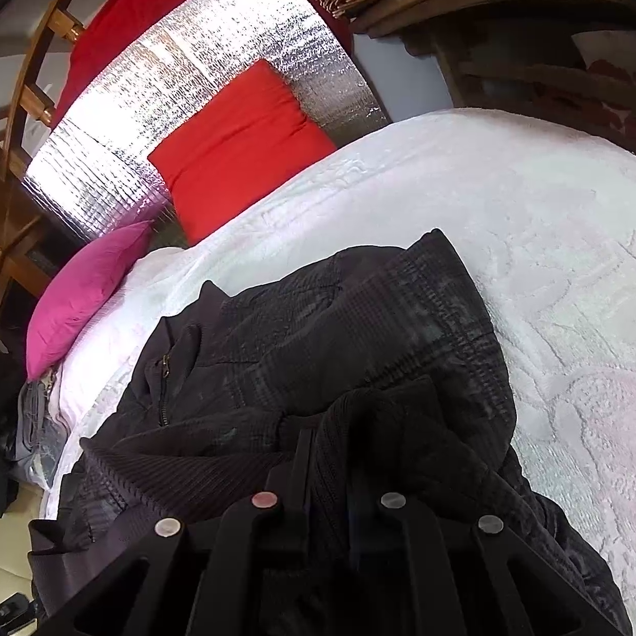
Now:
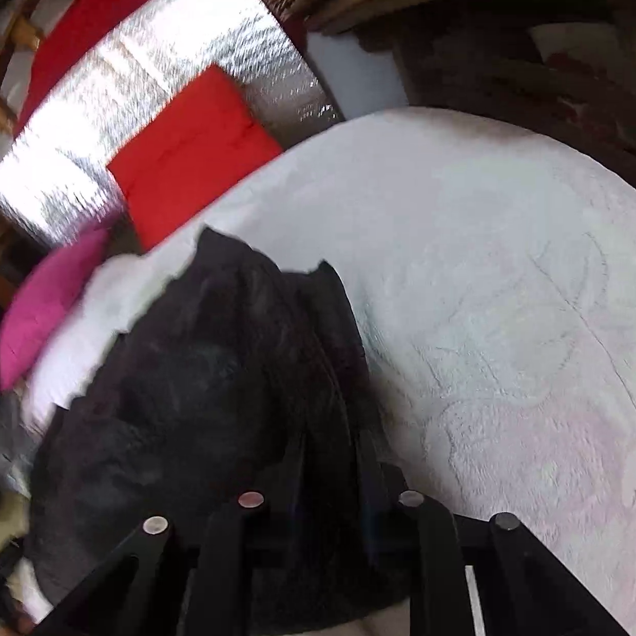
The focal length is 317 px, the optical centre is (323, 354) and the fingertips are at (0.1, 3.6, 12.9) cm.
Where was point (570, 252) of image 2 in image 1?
out of view
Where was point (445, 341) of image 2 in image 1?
[560, 319]
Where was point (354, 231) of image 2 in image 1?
[444, 216]
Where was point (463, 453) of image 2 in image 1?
[595, 427]
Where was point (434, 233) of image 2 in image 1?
[527, 220]
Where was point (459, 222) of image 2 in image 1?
[549, 211]
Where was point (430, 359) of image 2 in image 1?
[549, 336]
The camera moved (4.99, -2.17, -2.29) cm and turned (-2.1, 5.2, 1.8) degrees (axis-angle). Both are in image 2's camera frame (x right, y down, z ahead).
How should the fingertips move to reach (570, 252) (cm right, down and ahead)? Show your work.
Same point in image 1: out of view, so can't triangulate
Depth ≈ 15.6 cm
Right of the camera ≈ 16.5 cm
Down from the camera ≈ -6.8 cm
Offset = (right, down, depth) − fingertips = (16.5, -6.8, 15.6) − (0.1, 3.6, 12.9) = (16.4, -10.4, 2.7) cm
Would closing now pinch that exact spot? no
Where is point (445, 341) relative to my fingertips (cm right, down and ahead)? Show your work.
Same point in image 1: (560, 319)
Lens distortion: too large to triangulate
Depth ≈ 17.4 cm
Right of the camera ≈ 7.1 cm
Down from the camera ≈ -0.8 cm
Offset = (right, down, depth) − fingertips = (7.1, -0.8, 17.4) − (0.1, 3.6, 12.9) = (7.0, -4.4, 4.5) cm
Would closing now pinch that exact spot? no
